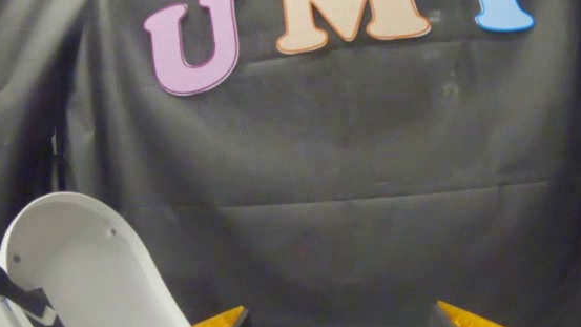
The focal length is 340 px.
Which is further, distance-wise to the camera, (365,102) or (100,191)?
(100,191)

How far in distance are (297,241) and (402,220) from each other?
22.7 cm

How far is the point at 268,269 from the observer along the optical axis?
2.407 feet

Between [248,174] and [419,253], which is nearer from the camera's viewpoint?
[419,253]

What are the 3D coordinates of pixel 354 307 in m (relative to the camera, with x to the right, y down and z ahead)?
(0.132, 0.361, 0.682)

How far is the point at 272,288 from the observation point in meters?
0.732

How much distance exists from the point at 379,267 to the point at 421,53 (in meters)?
0.528

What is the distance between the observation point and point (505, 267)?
610mm

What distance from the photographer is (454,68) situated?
0.638 metres

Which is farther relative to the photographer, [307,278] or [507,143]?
[307,278]

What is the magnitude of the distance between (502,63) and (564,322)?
820 millimetres

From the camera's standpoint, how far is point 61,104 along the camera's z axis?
77.6 cm

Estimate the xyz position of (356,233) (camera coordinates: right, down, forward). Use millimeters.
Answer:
(134, 166, 683)

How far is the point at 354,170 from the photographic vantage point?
0.688m

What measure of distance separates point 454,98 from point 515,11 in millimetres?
311

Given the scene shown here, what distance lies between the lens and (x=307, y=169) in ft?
2.337

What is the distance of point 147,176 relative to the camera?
81.3 cm

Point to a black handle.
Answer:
(17, 293)
